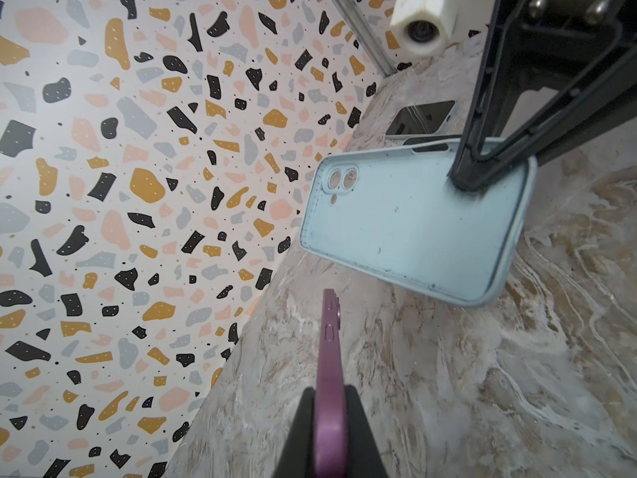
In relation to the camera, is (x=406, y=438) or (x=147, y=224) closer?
(x=406, y=438)

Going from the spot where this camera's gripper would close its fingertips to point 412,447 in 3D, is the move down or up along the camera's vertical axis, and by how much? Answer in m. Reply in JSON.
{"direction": "down", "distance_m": 0.151}

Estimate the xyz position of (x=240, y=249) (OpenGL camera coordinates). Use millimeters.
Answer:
(-193, -28, -675)

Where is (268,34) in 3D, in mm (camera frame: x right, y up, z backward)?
(-116, 442, -649)

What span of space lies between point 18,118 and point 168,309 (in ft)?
1.299

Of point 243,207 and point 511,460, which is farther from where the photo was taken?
point 243,207

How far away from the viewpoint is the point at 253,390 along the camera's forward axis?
20.45 inches

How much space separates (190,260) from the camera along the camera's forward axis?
0.622m

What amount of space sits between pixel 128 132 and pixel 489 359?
26.91 inches

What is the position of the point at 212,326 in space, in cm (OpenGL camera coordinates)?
(-26.1, -20.2, -66.0)

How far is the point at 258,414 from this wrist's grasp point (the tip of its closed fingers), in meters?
0.462

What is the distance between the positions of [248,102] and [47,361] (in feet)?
2.080

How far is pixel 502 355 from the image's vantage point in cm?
25.4

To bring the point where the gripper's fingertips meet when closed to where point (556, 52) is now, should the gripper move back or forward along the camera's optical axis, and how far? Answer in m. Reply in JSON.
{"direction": "forward", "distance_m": 0.020}

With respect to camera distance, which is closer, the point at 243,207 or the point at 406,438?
the point at 406,438

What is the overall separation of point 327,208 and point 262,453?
0.417 metres

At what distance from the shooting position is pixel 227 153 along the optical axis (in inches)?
24.99

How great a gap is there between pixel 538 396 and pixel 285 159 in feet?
2.109

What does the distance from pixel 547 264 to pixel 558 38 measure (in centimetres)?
23.3

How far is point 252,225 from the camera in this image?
68.3 centimetres

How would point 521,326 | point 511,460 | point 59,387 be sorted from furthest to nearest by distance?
1. point 59,387
2. point 521,326
3. point 511,460

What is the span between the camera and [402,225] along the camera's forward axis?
152mm

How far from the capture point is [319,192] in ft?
0.706

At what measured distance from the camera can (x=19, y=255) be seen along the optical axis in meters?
0.483

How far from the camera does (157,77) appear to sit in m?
0.557

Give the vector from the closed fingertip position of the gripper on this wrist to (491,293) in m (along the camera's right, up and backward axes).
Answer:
(0.070, 0.034, -0.017)

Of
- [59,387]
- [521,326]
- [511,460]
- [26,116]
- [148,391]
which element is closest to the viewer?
[511,460]
